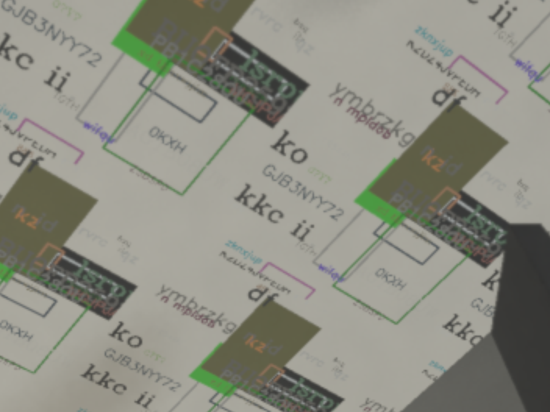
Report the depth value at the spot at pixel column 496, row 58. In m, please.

approximately 0.162 meters

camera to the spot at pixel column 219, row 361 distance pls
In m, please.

approximately 0.201 meters

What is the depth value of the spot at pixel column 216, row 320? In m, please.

approximately 0.194 meters

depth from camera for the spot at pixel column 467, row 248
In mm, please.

approximately 188 millimeters

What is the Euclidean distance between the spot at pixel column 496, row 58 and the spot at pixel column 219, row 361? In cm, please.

approximately 10.0 centimeters

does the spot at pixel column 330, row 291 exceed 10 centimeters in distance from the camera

yes

